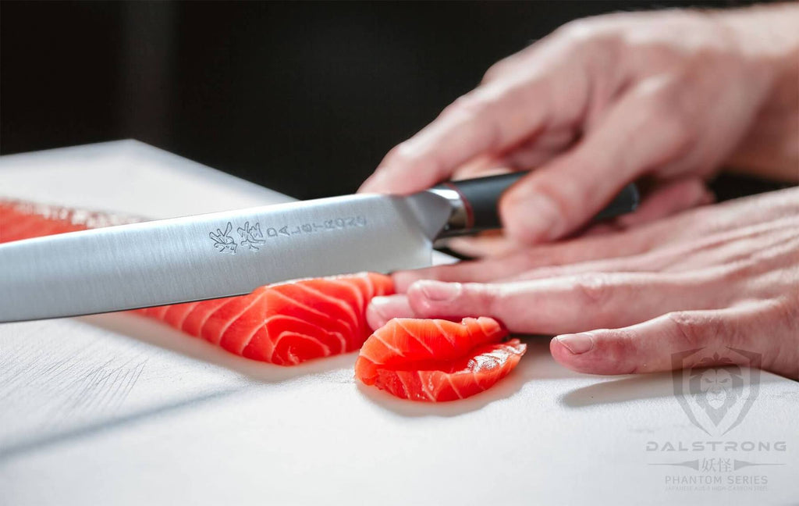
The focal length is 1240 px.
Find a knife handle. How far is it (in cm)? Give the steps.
Position in the image: (489, 195)
Edges: (428, 190), (637, 200)
Size in pixels = sqrt((637 - 428)**2 + (200 - 190)**2) = 209 px
Actual size ~ 7.5 cm
Depth = focal length * actual size / size in pixels = 1240 * 7.5 / 209 = 44.5 cm
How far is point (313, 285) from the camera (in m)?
0.39
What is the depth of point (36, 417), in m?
0.34
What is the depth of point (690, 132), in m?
0.50
